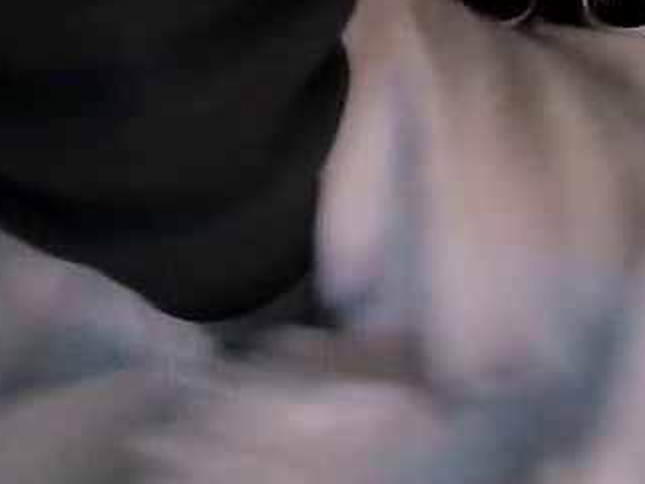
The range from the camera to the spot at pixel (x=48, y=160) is 7.1 cm.
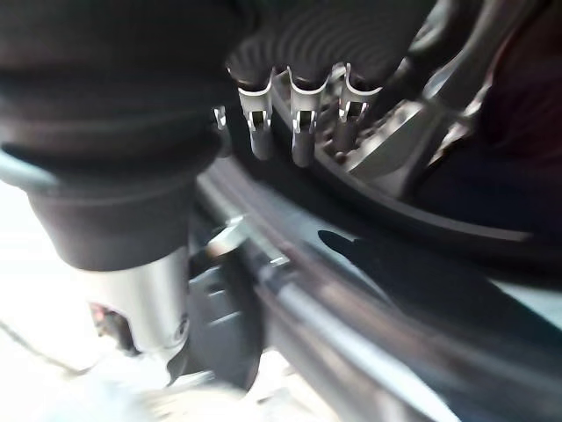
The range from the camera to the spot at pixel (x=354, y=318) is 14.1 cm.
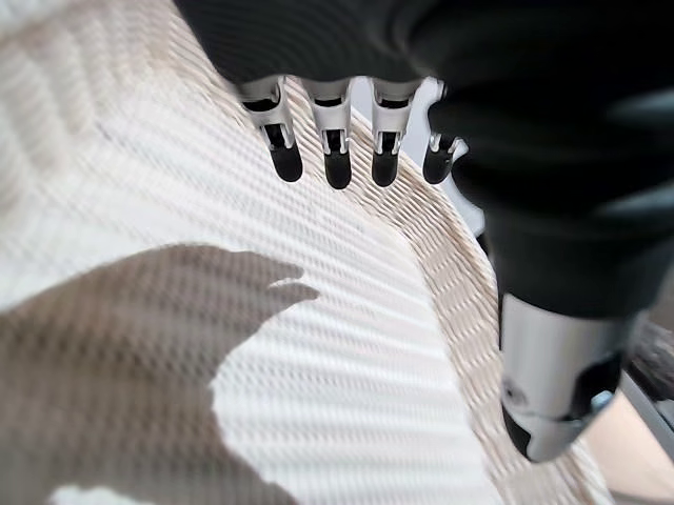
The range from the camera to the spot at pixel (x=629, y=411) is 36.8 cm.
